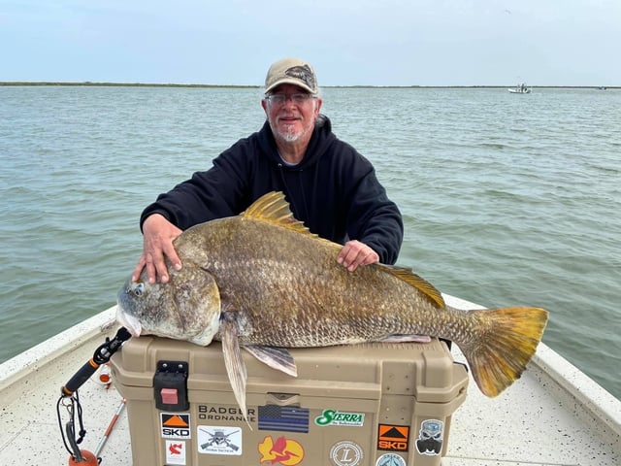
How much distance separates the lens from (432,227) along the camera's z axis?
366 inches

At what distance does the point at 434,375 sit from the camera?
1924 mm

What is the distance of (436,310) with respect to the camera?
7.34 ft

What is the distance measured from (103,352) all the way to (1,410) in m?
1.40

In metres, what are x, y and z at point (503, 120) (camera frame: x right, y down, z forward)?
(11.21, -6.52, 29.72)

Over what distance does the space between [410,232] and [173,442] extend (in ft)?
24.3

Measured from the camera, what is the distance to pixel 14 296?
247 inches

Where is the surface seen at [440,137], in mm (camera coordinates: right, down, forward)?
(5424, -4002, 21375)

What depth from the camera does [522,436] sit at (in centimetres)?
291

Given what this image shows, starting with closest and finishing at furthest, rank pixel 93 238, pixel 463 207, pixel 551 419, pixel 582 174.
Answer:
pixel 551 419
pixel 93 238
pixel 463 207
pixel 582 174

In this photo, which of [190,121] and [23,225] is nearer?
[23,225]

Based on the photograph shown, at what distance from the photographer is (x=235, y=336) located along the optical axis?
2096 millimetres

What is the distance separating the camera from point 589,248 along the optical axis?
821 centimetres

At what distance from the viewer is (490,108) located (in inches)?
1770

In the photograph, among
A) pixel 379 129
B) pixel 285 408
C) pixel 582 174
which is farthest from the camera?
pixel 379 129

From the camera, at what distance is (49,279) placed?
6785 millimetres

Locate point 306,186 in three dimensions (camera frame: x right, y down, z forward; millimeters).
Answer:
(-28, -298, 3299)

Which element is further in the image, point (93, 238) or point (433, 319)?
point (93, 238)

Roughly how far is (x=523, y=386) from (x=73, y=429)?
268cm

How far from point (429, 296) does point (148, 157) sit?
15.1m

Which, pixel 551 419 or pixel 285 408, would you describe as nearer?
pixel 285 408

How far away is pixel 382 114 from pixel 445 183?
79.4 ft

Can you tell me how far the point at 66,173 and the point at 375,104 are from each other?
137 feet
